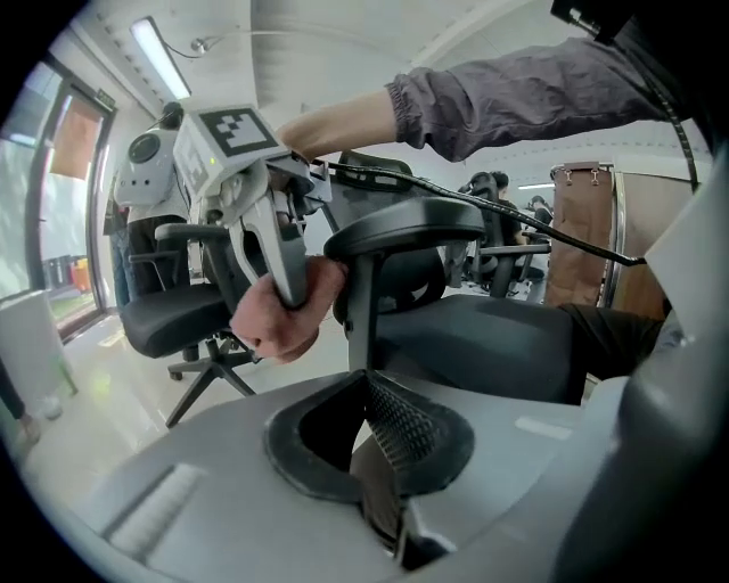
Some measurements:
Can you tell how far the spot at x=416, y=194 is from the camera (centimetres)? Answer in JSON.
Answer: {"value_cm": 76.4}
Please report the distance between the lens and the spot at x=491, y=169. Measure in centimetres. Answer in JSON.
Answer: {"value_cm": 297.0}
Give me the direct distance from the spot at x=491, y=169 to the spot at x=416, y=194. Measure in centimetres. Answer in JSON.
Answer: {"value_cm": 416.3}
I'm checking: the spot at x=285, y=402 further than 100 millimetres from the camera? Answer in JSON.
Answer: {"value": false}
